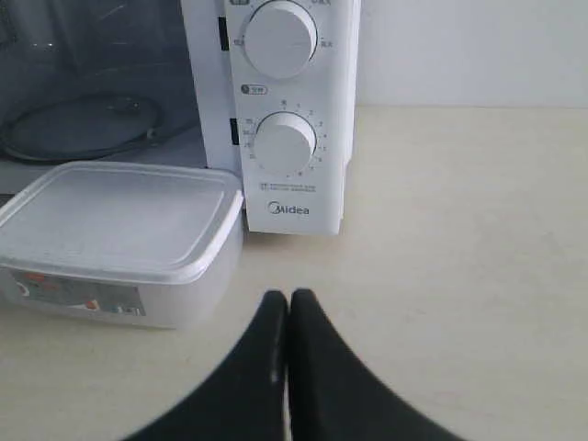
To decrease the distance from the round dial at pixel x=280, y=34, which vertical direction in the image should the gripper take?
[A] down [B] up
B
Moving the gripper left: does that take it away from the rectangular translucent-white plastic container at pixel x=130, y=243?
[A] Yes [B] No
B
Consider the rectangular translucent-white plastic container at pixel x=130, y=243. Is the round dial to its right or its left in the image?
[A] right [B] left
A
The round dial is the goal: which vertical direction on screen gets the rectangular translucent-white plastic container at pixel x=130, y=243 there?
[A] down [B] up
B
